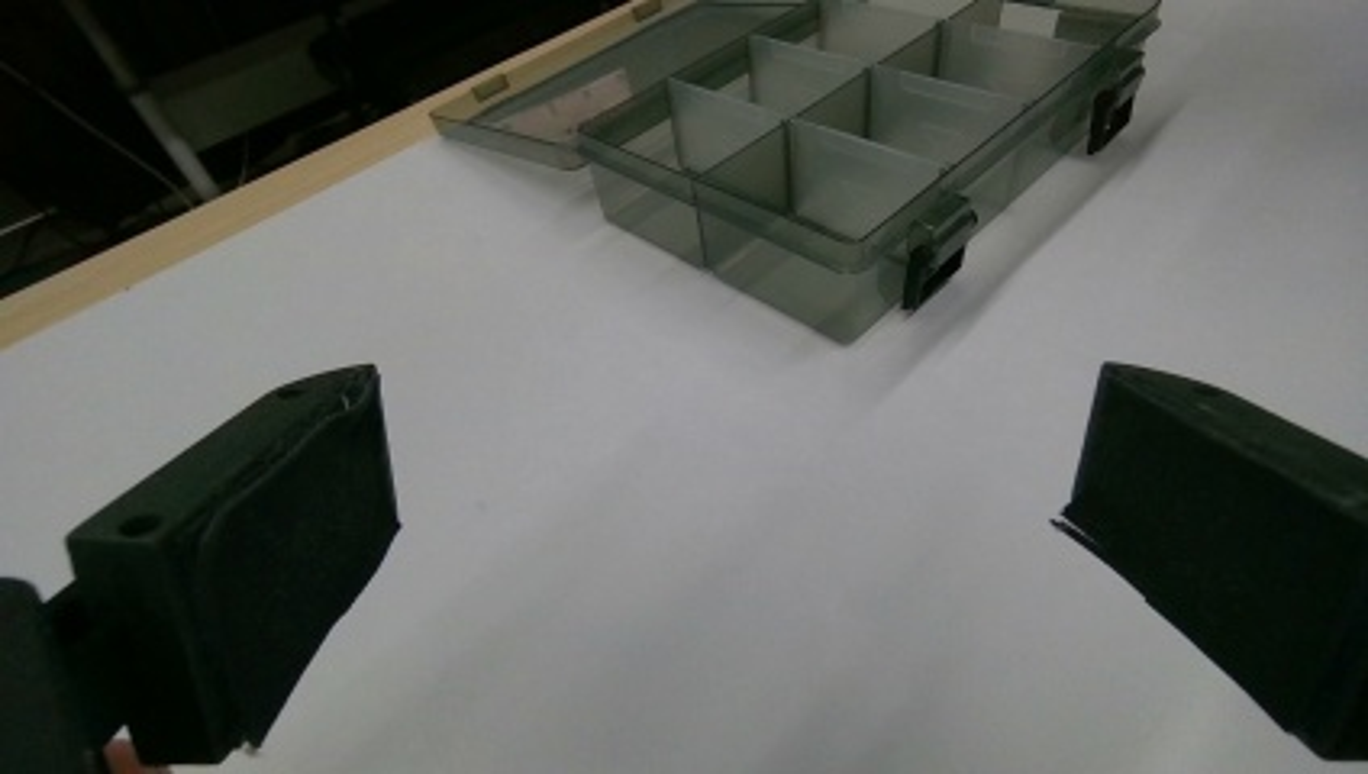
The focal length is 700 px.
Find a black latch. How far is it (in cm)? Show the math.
Location: (937, 237)
Edges: (912, 307), (955, 199)
Apparent span = √((955 - 912)² + (307 - 199)²) = 116 px
Physical span ≈ 3.5 cm
Distance = focal length × physical span / apparent span = 700 × 3.5 / 116 = 21.1 cm
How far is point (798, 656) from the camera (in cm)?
16.1
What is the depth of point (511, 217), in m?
0.307
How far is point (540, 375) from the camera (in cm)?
23.6
